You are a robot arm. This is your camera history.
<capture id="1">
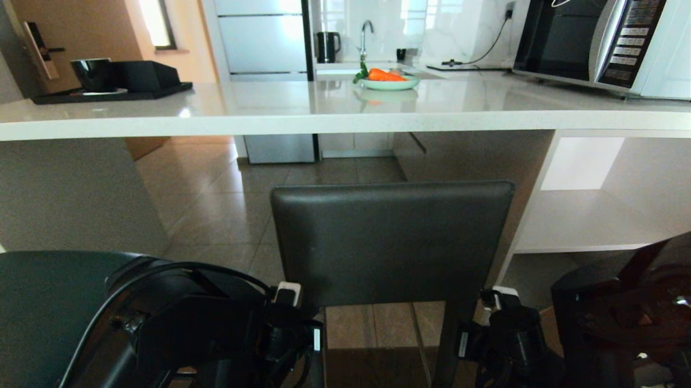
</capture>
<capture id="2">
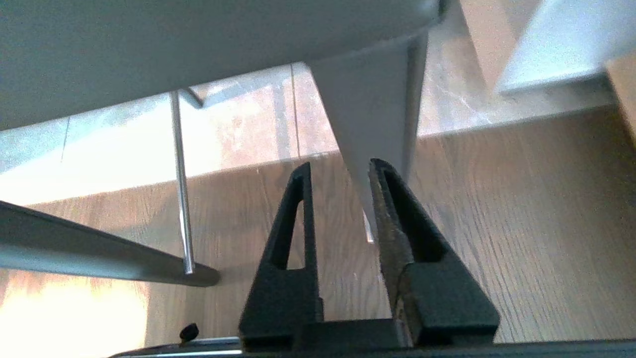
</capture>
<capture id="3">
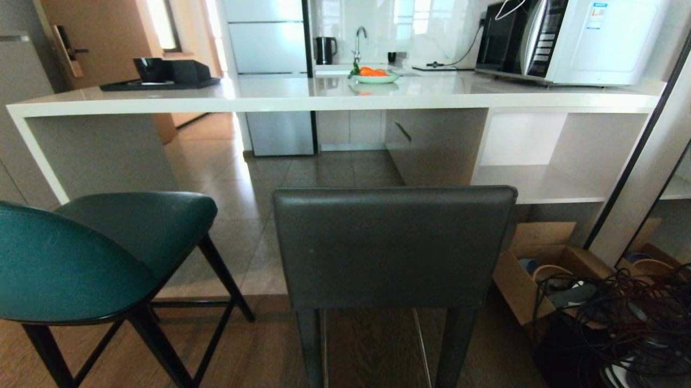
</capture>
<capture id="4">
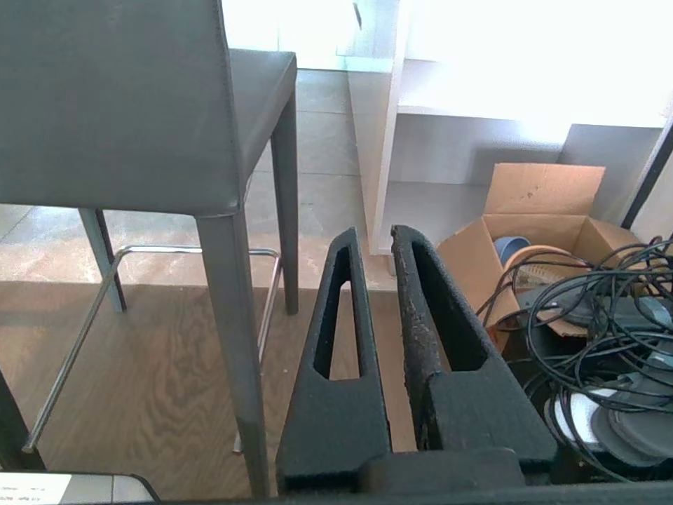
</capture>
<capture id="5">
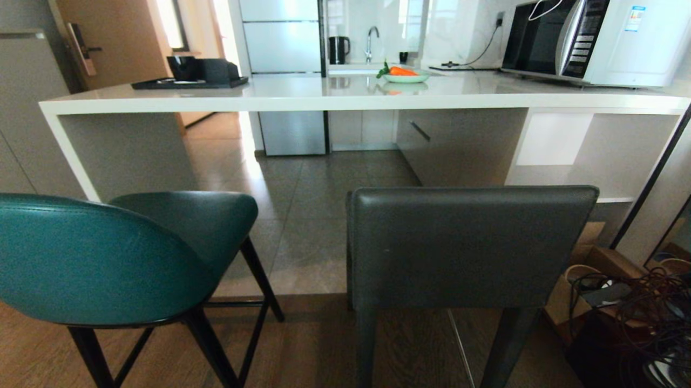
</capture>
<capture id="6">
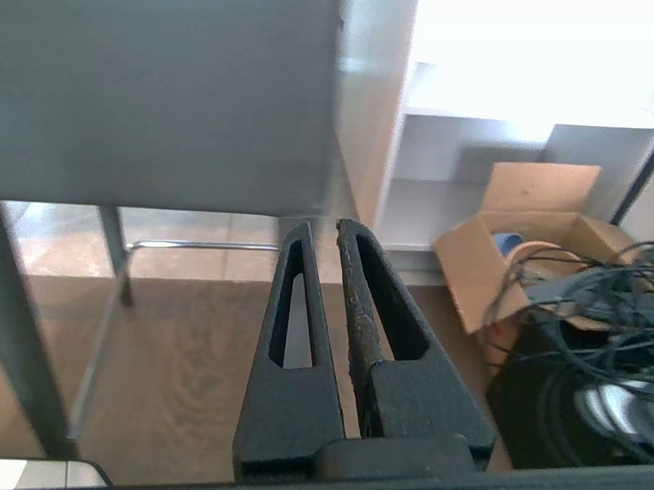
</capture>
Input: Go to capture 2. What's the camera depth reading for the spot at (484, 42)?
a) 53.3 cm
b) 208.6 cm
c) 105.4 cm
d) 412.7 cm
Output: a)
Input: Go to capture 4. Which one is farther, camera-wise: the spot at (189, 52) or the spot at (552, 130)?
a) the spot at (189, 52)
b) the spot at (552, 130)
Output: b)
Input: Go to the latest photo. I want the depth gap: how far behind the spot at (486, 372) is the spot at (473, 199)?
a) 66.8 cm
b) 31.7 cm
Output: b)
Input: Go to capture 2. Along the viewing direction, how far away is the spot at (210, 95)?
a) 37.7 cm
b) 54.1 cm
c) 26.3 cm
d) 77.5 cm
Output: d)
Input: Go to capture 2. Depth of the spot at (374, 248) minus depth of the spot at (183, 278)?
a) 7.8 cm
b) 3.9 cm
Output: a)
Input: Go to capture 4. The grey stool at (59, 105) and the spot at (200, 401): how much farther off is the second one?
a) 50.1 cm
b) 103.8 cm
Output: a)
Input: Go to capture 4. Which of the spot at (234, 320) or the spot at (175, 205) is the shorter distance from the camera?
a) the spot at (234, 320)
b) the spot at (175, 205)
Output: b)
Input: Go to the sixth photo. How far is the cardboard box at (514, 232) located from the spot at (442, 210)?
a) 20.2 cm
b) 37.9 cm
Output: a)
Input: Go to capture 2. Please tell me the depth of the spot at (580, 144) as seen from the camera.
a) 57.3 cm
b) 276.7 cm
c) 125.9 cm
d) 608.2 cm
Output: a)
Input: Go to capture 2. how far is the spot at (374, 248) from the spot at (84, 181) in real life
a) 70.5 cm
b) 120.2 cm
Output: a)
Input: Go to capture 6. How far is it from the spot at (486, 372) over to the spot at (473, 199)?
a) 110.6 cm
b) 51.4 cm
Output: b)
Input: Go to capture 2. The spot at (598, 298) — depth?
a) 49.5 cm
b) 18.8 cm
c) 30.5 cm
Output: a)
